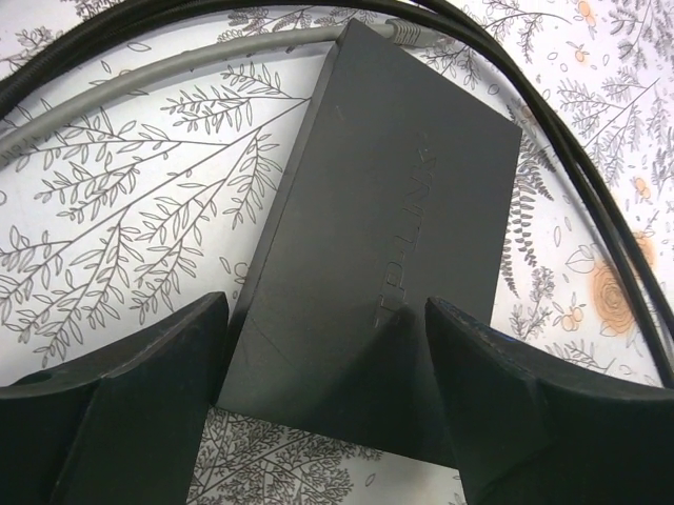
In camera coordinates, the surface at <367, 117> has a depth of 16.4 cm.
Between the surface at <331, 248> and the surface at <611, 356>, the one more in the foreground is the surface at <331, 248>.
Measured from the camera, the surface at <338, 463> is 16.2 cm away.
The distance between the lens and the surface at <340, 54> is 16.5 cm.
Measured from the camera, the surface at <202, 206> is 15.6 cm away.
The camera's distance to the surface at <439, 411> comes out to 15.5 cm.
